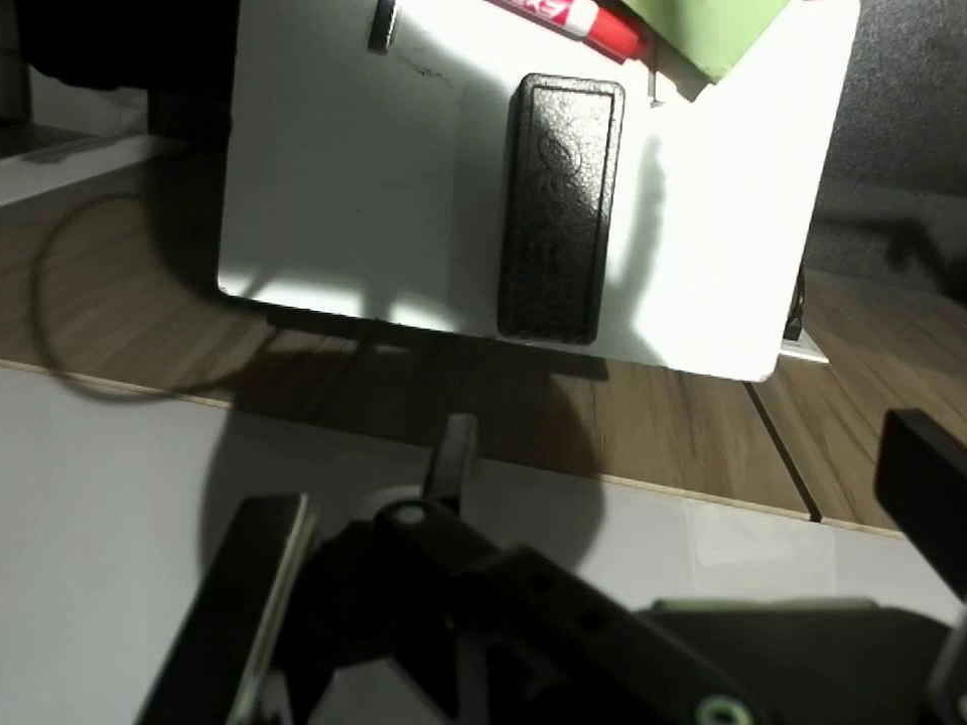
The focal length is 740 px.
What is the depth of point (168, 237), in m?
0.92
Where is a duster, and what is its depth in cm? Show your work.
Location: (560, 212)
Opposite edges: (542, 339), (570, 78)
Apparent size = √((570 - 542)² + (339 - 78)²) = 262 px
Physical size ≈ 13.2 cm
Depth = focal length × physical size / apparent size = 740 × 13.2 / 262 = 37.3 cm
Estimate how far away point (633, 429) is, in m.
0.69
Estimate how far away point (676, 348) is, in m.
0.40
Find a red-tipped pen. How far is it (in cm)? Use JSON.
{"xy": [601, 31], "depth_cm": 35.0}
